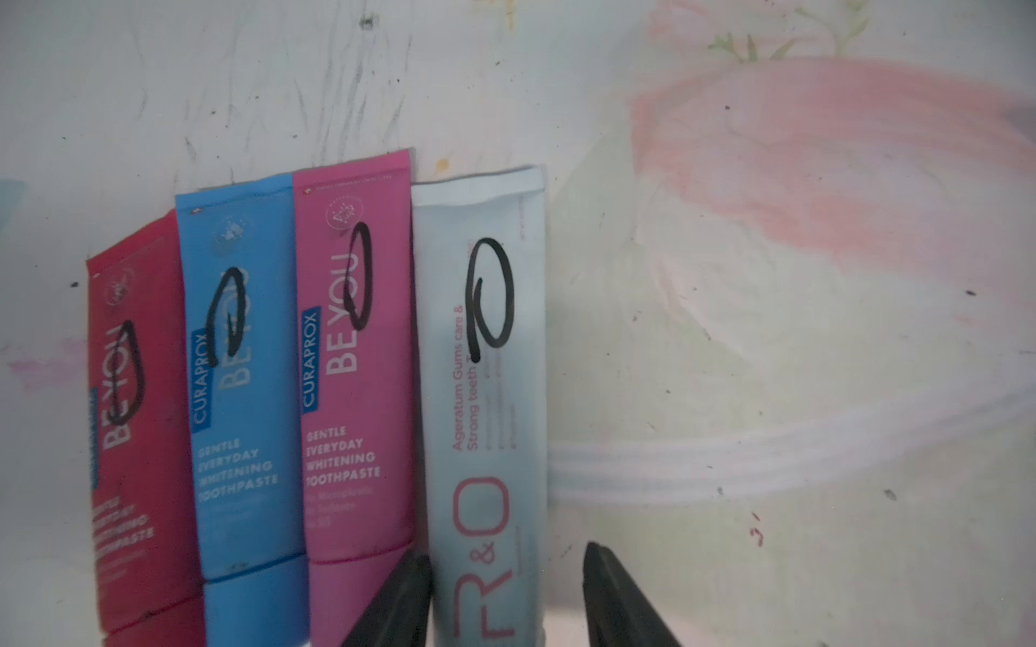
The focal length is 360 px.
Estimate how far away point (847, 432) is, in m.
0.114
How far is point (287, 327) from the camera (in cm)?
11.8
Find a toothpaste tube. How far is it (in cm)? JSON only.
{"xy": [350, 198], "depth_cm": 12.5}
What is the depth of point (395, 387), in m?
0.111
